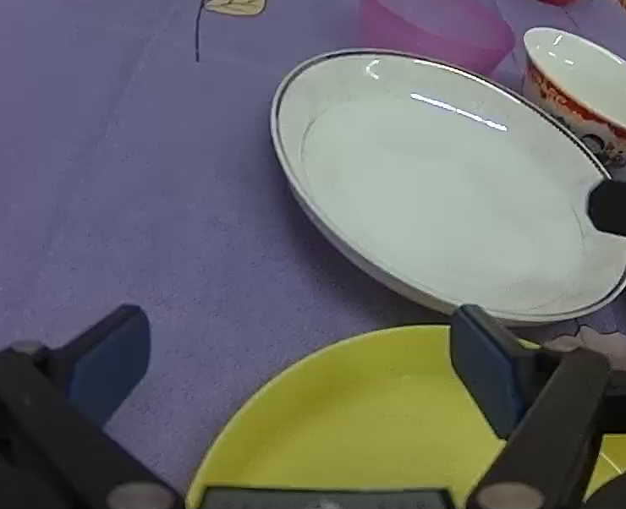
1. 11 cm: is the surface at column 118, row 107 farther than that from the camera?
yes
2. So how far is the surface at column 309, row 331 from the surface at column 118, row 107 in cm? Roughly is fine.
about 13 cm
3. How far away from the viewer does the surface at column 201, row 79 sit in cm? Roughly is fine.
about 30 cm
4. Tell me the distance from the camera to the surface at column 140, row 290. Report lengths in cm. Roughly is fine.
about 21 cm
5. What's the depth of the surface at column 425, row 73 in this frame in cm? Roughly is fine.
about 32 cm
